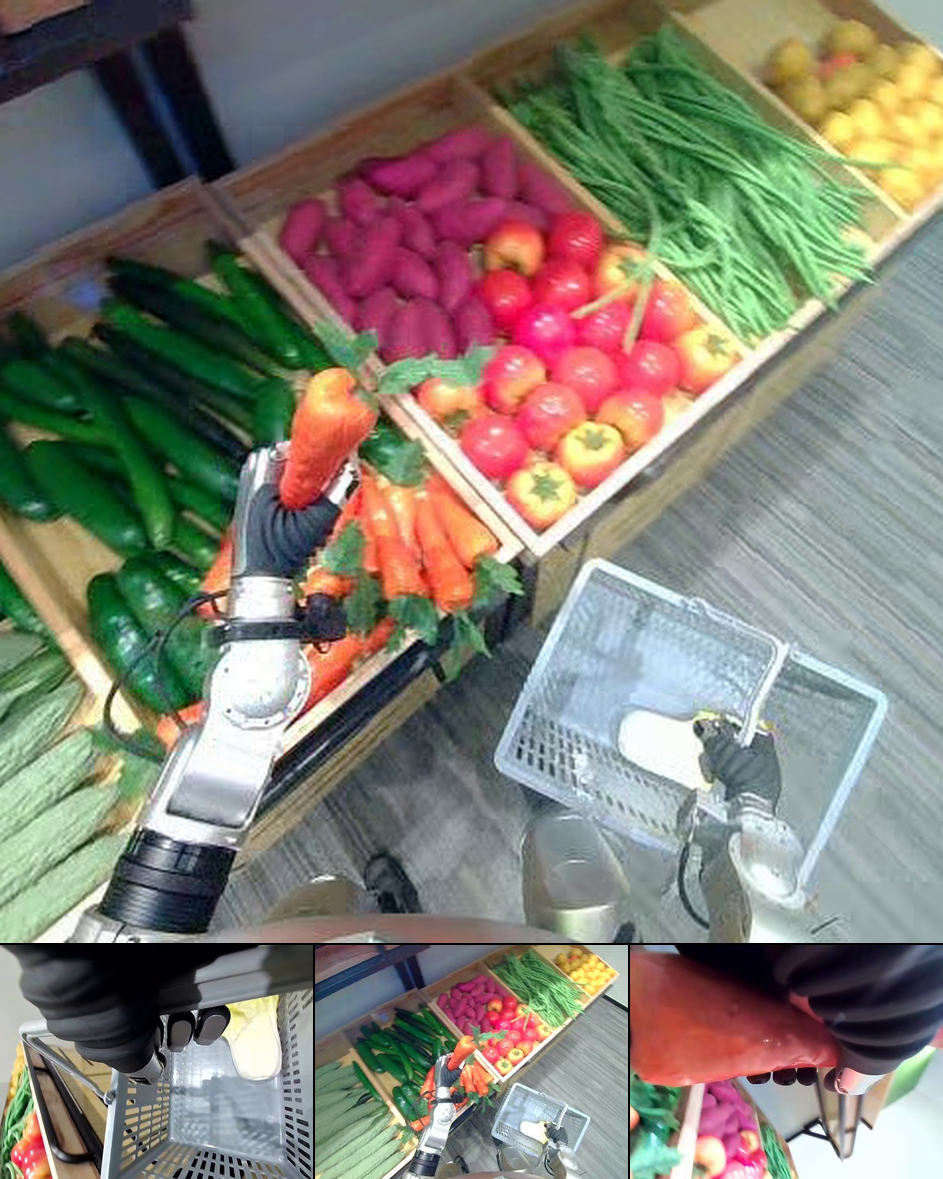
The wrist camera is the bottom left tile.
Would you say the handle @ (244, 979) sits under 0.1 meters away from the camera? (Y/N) Y
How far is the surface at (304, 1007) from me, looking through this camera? approx. 18.1 centimeters
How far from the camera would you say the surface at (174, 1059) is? approx. 33.2 centimeters
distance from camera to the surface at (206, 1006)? approx. 7.1 centimeters
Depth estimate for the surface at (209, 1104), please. approx. 30.0 centimeters
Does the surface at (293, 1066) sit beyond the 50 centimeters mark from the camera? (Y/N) N
